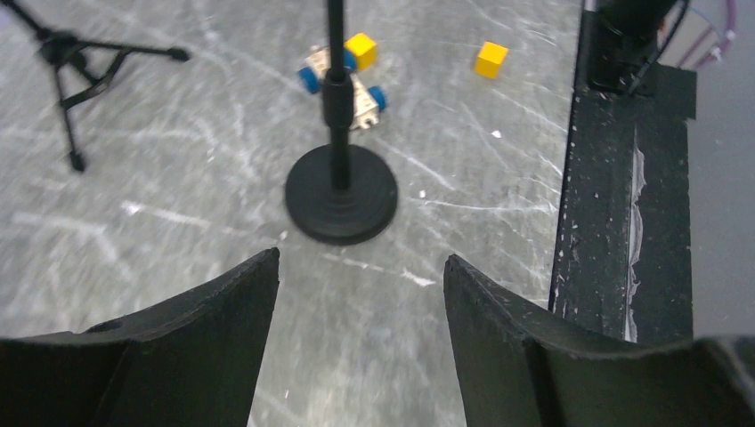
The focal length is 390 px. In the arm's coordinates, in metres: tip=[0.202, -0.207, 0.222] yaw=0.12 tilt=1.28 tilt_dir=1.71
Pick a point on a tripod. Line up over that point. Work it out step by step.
Tripod: at (61, 46)
Going straight down, the gripper lands at: (380, 324)
Offset right in the picture ≈ -0.308 m
Offset up in the picture ≈ 0.246 m
Picture right, in the arm's axes = (cos(yaw), sin(yaw)) = (cos(0.12), sin(0.12)) = (0.993, 0.120)
Picture up, in the arm's axes = (-sin(yaw), cos(yaw)) = (-0.120, 0.993)
Move = offset right × picture right + offset up × picture up = -0.308 × (0.993, 0.120) + 0.246 × (-0.120, 0.993) = (-0.335, 0.207) m
Goal = tip + move = (0.202, -0.207) + (-0.335, 0.207) = (-0.133, 0.000) m
Length of the move = √((-0.335)² + 0.207²) = 0.394 m
Lined up before moving (within 0.02 m)? 0.394 ≥ 0.02, so no
